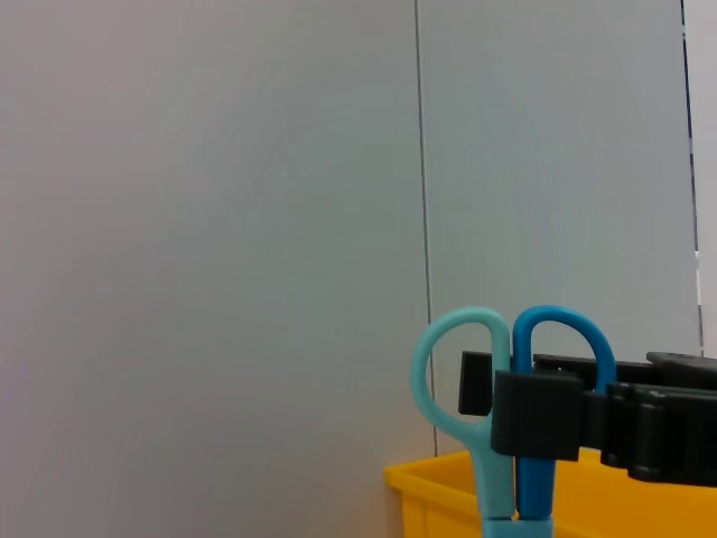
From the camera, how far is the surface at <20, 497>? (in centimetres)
~32.8 centimeters

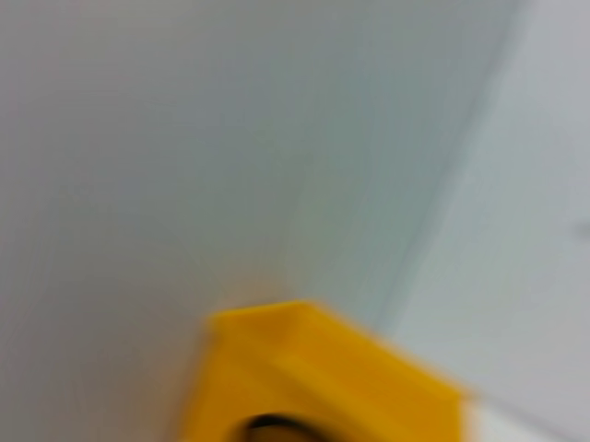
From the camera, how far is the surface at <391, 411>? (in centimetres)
~50.3 centimeters

